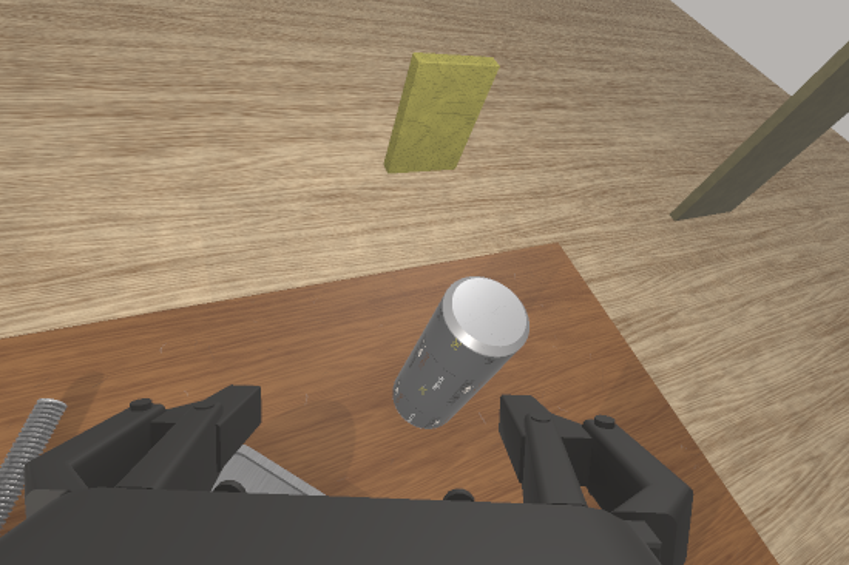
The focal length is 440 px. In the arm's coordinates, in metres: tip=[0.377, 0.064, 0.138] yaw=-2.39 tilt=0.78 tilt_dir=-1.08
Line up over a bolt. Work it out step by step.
Bolt: at (2, 490)
Going straight down, the gripper lands at: (318, 515)
Error right in the image: about -0.170 m
Error up in the image: about -0.001 m
Image right, in the arm's axes = (cos(yaw), sin(yaw)) = (cos(-2.39), sin(-2.39)) = (-0.731, -0.683)
Image up, in the arm's axes = (-sin(yaw), cos(yaw)) = (0.683, -0.731)
Move = error right * image right + error up * image up = -0.170 * (-0.731, -0.683) + (-0.001) * (0.683, -0.731) = (0.124, 0.117) m
Goal = tip + move = (0.377, 0.064) + (0.124, 0.117) = (0.501, 0.181) m
Distance to move = sqrt(0.124^2 + 0.117^2) = 0.170 m
Lined up before moving (within 0.02 m)? 0.170 >= 0.02, so no
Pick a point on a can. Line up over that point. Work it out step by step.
Can: at (459, 351)
Going straight down, the gripper lands at: (318, 515)
Error right in the image: about 0.055 m
Error up in the image: about 0.069 m
Image right, in the arm's axes = (cos(yaw), sin(yaw)) = (cos(-2.39), sin(-2.39)) = (-0.731, -0.683)
Image up, in the arm's axes = (-sin(yaw), cos(yaw)) = (0.683, -0.731)
Move = error right * image right + error up * image up = 0.055 * (-0.731, -0.683) + 0.069 * (0.683, -0.731) = (0.007, -0.088) m
Goal = tip + move = (0.377, 0.064) + (0.007, -0.088) = (0.384, -0.024) m
Distance to move = sqrt(0.007^2 + (-0.088)^2) = 0.088 m
Lined up before moving (within 0.02 m)? 0.088 >= 0.02, so no
